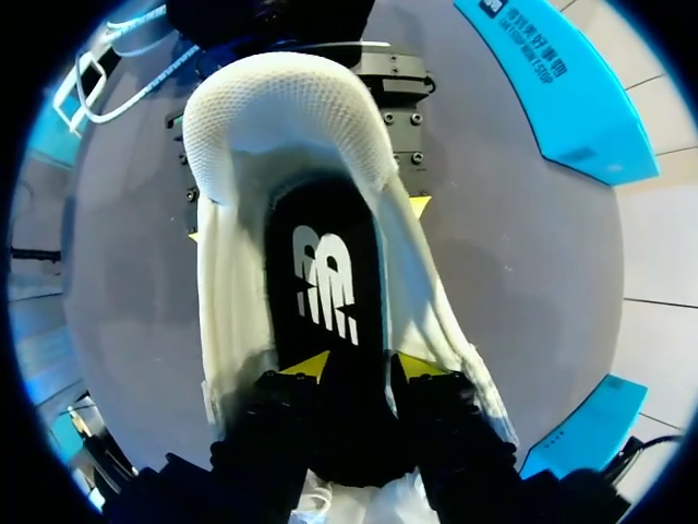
Query: Work out how far the black insole at (325,284) is from the camera's viewpoint. In inches, please.
Result: About 4.1 in.
Query: Is pixel (453,161) nearer the camera than pixel (319,237), or is it the reverse?
Result: Pixel (319,237).
Query: Is pixel (410,75) out past 7 in from the camera?
Result: No.
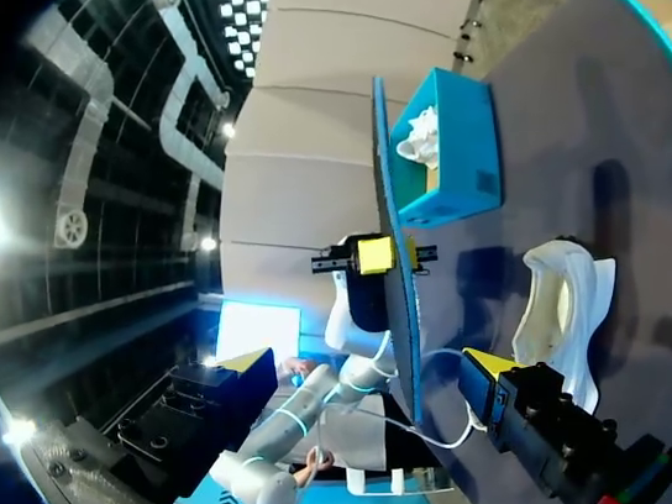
Query: Work out how far pixel (437,410) is from the camera's viewpoint. In inches, please.
Result: About 21.8 in.
Query: Is pixel (215,251) nearer the camera than pixel (378,421), or is it the reverse?
Result: Pixel (378,421).
Query: Is the shoe at (561,314) out past 16 in from the camera?
Result: No.
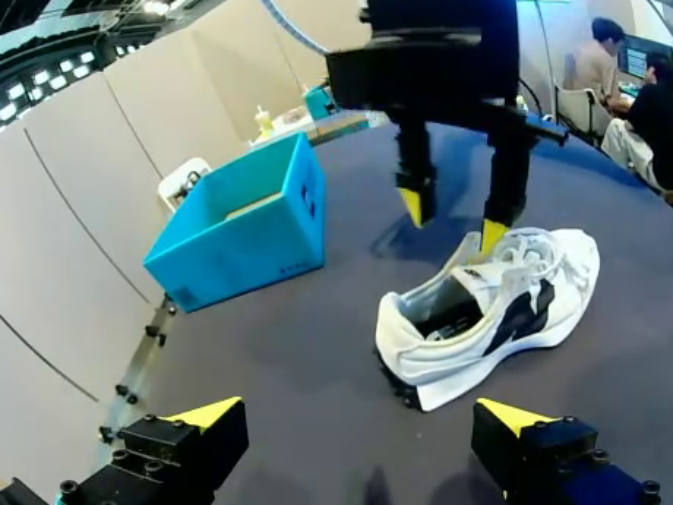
Query: Work out how far pixel (365,94) is from the camera's viewpoint. In inches, please.
Result: About 4.3 in.
Query: Is pixel (236,145) nearer the camera than the shoe at (496,318), or is it the reverse?
Result: The shoe at (496,318).
Query: Is pixel (458,43) out past 1.7 in from the camera?
Result: Yes.
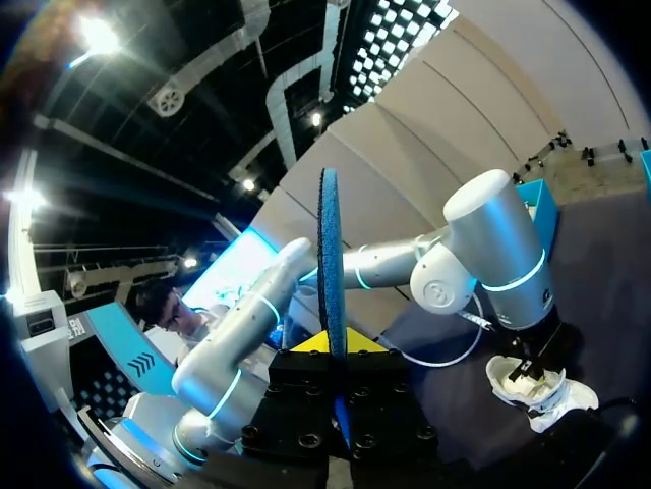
Query: Work out how far pixel (167,211) is from the camera's viewpoint. In inches, please.
Result: About 153.7 in.
Query: Is pixel (203,93) nearer the camera than pixel (410,226), or is it the reverse?
Result: Pixel (410,226).
Query: Is pixel (402,128) out past 40 in from the camera?
Result: Yes.
